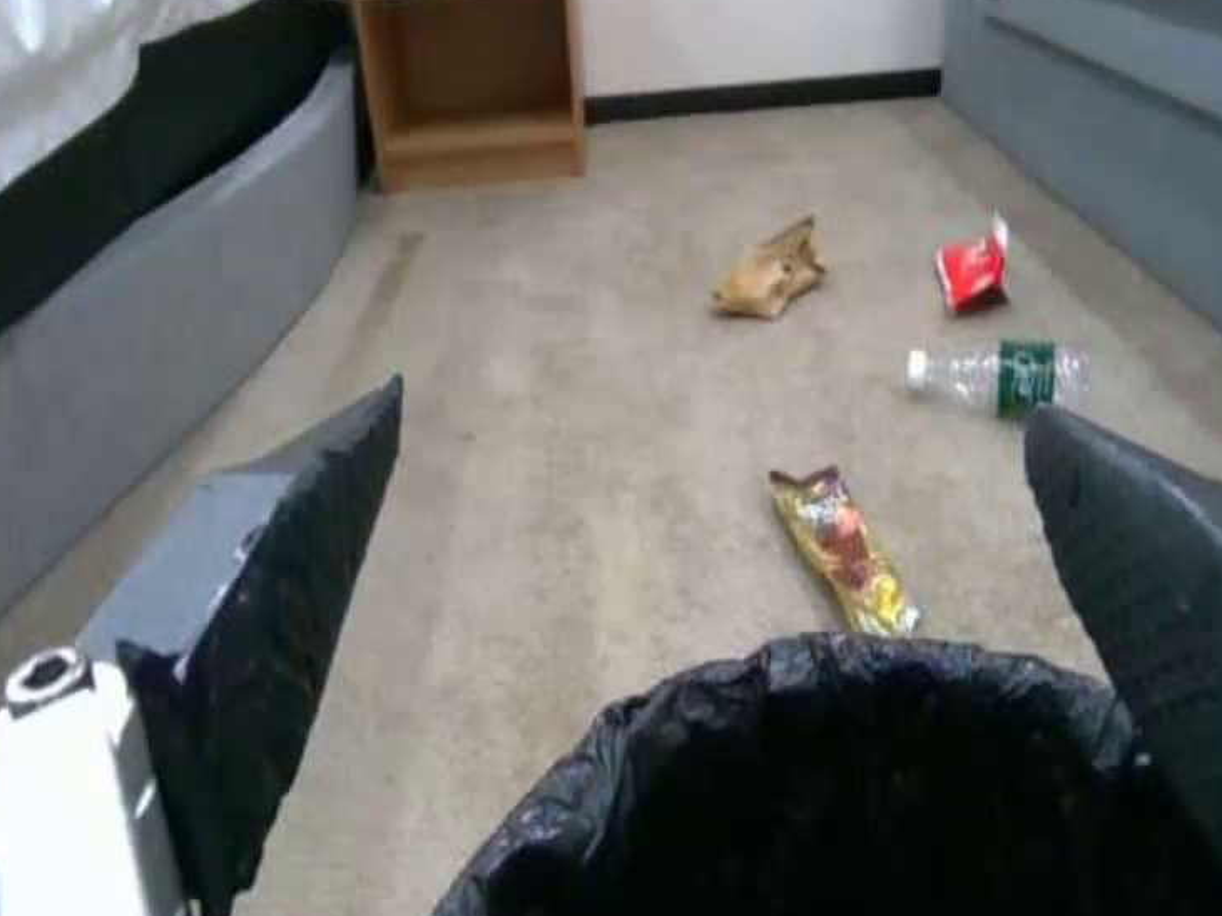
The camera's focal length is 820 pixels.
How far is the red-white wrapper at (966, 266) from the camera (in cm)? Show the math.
True size ≈ 9.4 cm
Edges: (938, 274), (1006, 257)
Apparent size = √((1006 − 938)² + (274 − 257)²) = 70 px
Depth = focal length × true size ÷ apparent size = 820 × 9.4 ÷ 70 = 110.1 cm
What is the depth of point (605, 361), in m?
1.028
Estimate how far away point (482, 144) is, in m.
1.568
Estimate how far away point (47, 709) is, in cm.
7.7
